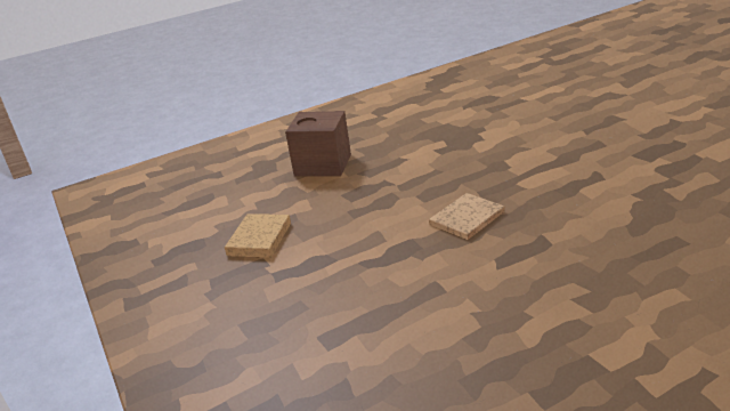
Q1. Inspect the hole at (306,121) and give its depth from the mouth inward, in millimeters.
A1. 4

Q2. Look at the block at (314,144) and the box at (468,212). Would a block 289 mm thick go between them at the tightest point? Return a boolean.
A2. False

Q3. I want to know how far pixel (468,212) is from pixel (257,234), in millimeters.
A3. 240

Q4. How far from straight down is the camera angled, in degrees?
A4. 59

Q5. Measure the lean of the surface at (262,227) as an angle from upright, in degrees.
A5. 90

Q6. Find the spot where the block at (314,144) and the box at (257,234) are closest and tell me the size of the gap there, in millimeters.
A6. 113

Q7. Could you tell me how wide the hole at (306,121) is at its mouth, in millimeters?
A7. 26

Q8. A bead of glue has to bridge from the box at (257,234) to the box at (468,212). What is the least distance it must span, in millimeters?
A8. 164

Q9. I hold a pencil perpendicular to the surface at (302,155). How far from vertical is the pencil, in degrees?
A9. 90

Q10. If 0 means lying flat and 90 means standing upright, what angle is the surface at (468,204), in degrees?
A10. 0

